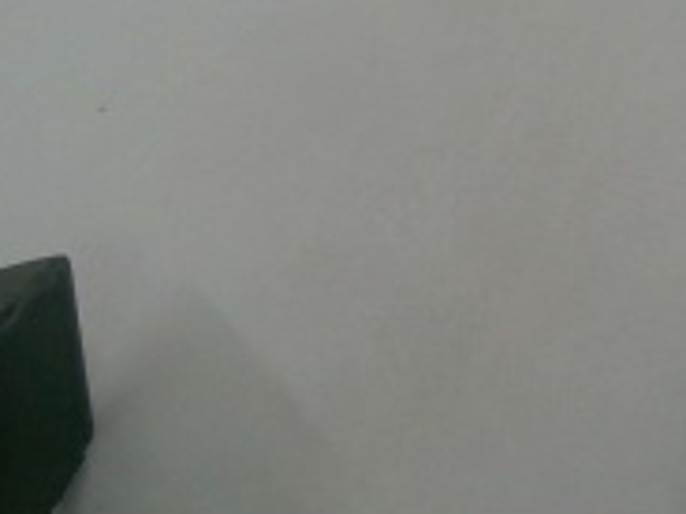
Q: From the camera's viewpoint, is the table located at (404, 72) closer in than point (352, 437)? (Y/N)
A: N
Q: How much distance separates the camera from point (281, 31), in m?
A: Estimated at 0.123 m.
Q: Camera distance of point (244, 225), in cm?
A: Around 10.9 cm.
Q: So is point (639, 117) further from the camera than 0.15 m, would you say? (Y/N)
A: N
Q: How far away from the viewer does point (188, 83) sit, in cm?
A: Its depth is about 12.0 cm.
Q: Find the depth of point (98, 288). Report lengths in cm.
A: I'd say 10.7 cm.
